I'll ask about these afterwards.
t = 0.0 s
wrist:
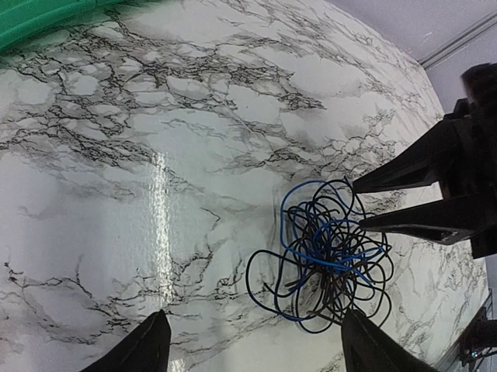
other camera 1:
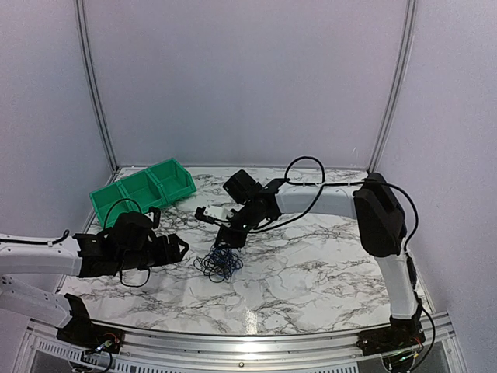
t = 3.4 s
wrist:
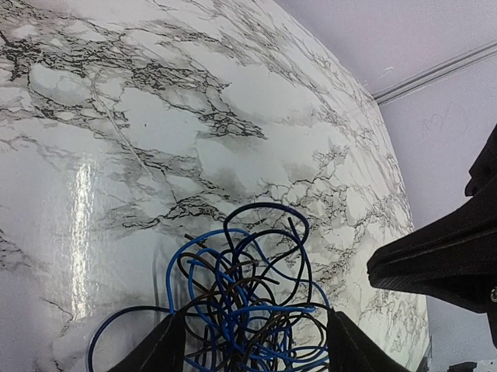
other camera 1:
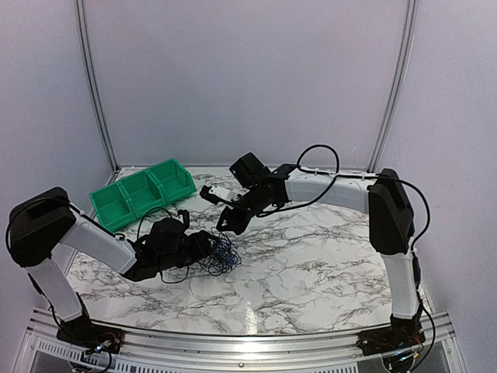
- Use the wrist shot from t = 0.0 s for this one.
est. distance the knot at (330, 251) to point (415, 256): 7.2 inches
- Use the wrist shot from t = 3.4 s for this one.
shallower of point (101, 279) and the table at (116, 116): Point (101, 279)
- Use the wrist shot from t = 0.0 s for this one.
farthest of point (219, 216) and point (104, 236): Point (219, 216)
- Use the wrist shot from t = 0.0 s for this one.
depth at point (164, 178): 7.2 inches
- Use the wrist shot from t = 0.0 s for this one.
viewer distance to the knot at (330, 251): 8.6 inches
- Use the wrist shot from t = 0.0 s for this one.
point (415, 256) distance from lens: 12.0 inches
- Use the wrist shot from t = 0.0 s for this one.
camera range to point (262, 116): 9.6 inches
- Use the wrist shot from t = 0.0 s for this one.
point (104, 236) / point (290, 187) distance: 6.2 inches
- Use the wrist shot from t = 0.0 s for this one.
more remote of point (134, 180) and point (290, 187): Point (290, 187)
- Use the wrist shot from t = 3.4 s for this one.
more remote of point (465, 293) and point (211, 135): Point (211, 135)
